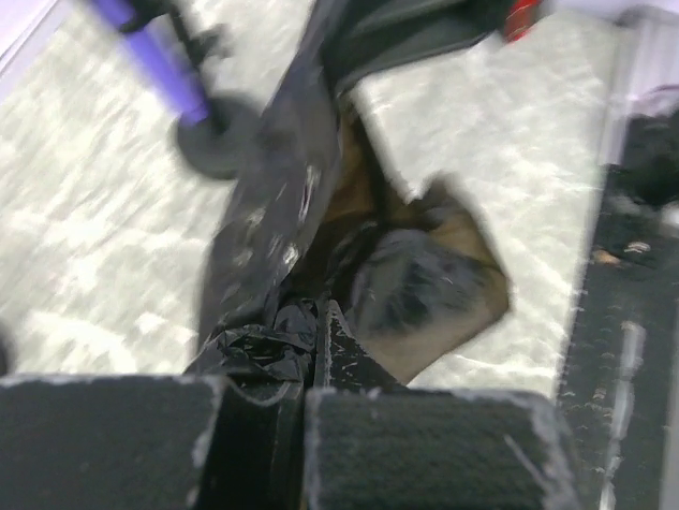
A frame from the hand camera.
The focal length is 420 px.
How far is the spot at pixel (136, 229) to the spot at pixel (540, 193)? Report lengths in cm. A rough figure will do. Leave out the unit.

47

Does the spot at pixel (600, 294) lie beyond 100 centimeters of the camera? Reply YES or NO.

NO.

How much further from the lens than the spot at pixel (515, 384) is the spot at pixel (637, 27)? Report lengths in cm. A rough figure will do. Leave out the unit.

16

